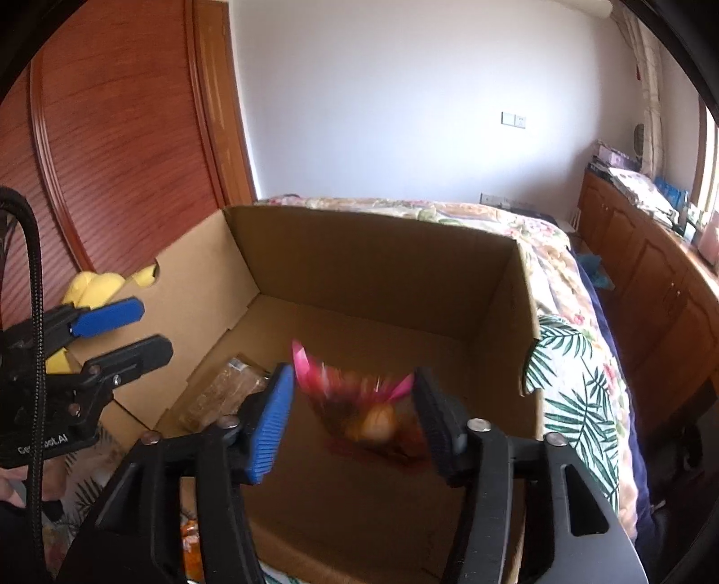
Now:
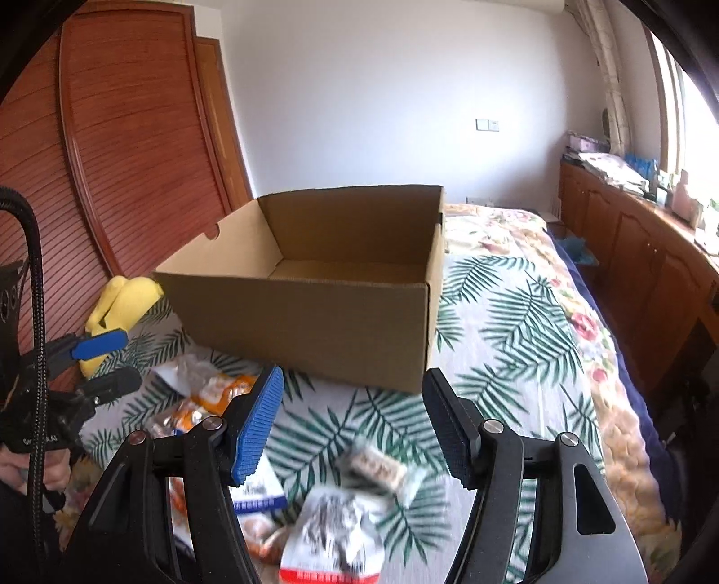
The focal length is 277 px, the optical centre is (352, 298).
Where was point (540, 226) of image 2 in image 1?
[564, 244]
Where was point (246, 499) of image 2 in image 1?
out of view
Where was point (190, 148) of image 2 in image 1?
[178, 118]
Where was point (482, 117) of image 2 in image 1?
[508, 112]
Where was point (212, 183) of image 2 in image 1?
[202, 158]
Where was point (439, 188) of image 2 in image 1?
[510, 241]
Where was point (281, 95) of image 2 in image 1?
[290, 64]
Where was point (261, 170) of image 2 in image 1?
[262, 142]
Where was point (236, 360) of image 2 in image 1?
hidden
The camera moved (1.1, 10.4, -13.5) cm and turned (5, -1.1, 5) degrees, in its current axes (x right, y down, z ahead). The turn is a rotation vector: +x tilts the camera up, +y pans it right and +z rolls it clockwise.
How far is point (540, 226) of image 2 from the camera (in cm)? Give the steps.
In image 1: (564, 244)
Lens distortion: too large to triangulate
Depth ≈ 98.9 cm
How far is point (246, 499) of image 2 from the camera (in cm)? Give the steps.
In image 1: out of view, so can't triangulate
Depth ≈ 15.9 cm
